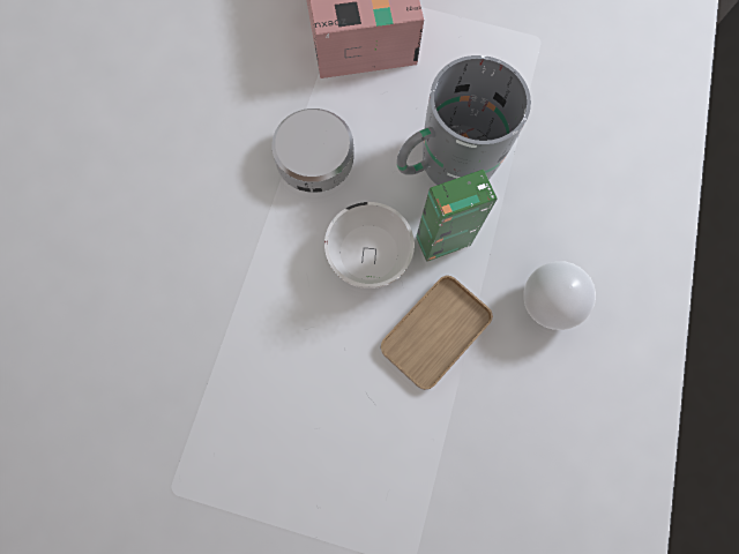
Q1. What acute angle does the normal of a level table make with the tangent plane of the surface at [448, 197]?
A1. ~90°

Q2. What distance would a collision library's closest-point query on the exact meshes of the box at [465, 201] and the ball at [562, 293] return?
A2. ~7 cm

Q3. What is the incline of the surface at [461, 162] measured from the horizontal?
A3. ~88°

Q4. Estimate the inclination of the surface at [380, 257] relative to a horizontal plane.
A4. ~0°

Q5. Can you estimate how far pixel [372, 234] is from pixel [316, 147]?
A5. ~11 cm

